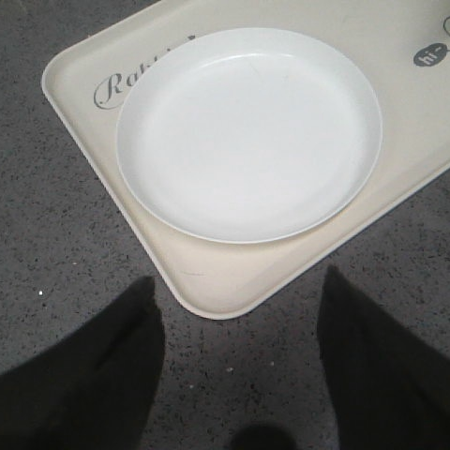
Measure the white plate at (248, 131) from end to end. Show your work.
True size ≈ 18.3 cm
Edge pixels: (117, 135), (381, 135)
Size in the image = 381 - 117 = 264 px
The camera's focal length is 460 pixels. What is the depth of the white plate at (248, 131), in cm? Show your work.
Distance = focal length · true size / size in the image = 460 · 18.3 / 264 = 31.9 cm
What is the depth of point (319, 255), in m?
0.285
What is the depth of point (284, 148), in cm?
32.9
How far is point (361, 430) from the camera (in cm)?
9.2
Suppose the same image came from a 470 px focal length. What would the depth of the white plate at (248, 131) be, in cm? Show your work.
Distance = focal length · true size / size in the image = 470 · 18.3 / 264 = 32.6 cm
